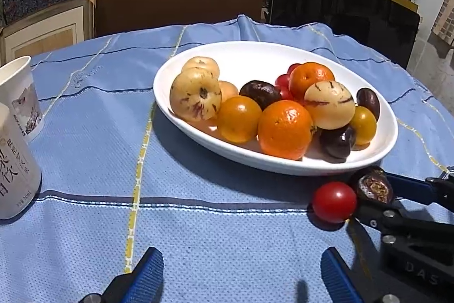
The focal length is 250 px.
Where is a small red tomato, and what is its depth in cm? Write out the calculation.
Location: (334, 201)
Endpoints: (334, 181), (334, 223)
Span in the image = 223 - 181 = 42 px
Physical span ≈ 2.8 cm
Distance = focal length × physical span / span in the image = 250 × 2.8 / 42 = 16.7 cm
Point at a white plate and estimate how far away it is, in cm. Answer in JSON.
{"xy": [243, 61], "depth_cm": 30.1}
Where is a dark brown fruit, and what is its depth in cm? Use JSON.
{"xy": [367, 99], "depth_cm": 21.0}
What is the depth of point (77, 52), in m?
0.361
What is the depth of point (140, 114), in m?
0.229
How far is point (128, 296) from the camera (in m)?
0.077
